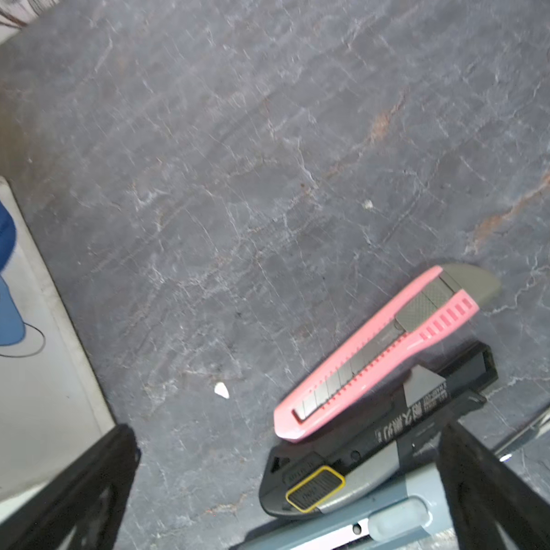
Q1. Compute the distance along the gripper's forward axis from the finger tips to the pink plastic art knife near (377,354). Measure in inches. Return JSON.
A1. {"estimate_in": 3.6}

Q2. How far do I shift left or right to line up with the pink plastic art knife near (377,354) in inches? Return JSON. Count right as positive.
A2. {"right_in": 2.4}

